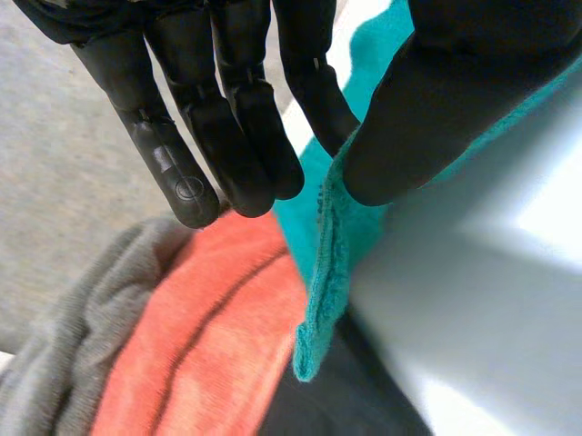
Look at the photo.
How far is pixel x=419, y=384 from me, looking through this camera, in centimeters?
approximately 18.6 centimeters
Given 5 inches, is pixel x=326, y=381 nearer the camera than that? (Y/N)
N
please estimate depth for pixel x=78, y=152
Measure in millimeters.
approximately 553 millimeters
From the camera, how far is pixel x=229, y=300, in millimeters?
approximately 268 millimeters
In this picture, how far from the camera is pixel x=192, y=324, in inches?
approximately 9.9 inches
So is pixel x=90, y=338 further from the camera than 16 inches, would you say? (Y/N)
N
